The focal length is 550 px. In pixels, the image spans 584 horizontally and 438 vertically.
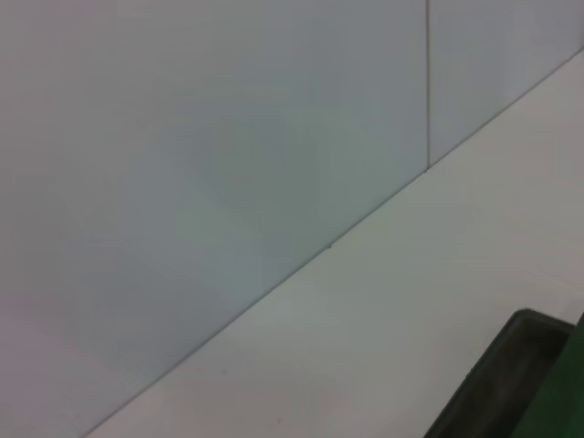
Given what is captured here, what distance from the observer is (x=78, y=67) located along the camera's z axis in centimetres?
23.6

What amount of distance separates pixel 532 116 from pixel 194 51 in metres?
0.397

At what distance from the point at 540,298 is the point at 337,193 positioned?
14.7 cm

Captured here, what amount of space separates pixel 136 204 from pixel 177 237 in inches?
1.35

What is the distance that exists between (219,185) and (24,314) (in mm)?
118

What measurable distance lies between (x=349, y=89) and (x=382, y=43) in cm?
4.4

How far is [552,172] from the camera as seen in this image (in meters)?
0.458

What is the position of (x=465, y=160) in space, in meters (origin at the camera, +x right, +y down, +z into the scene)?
(0.159, -0.055, 0.494)

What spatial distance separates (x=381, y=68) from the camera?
0.392 m

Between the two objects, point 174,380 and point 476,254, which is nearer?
point 174,380

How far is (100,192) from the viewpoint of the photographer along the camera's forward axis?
261 millimetres

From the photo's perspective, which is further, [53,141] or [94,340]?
[94,340]

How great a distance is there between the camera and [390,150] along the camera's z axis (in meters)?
0.432

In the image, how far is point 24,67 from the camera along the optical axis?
0.220m

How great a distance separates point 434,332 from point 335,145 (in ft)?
0.456

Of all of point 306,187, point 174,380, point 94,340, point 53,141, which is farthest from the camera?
point 306,187

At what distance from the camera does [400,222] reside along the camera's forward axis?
16.82 inches

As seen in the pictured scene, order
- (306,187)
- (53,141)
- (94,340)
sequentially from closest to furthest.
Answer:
1. (53,141)
2. (94,340)
3. (306,187)

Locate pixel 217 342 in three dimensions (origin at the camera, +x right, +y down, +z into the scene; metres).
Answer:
(-0.042, 0.075, 0.345)

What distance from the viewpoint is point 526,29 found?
543 mm

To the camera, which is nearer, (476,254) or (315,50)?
(315,50)

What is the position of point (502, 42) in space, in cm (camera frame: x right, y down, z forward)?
(19.8, -16.4, 51.4)

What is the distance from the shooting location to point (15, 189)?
0.232 m
